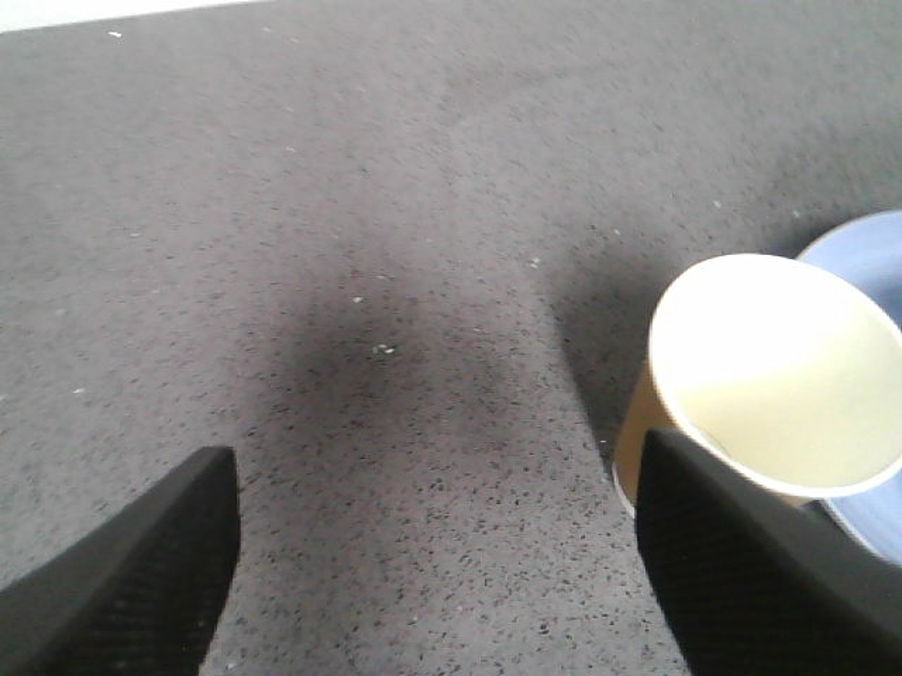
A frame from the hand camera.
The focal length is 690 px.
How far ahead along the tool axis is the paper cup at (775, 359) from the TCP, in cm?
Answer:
14.4 centimeters
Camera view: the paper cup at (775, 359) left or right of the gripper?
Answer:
right
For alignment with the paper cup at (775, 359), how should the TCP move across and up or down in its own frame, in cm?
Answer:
right by 13.4 centimeters / down by 4.7 centimeters
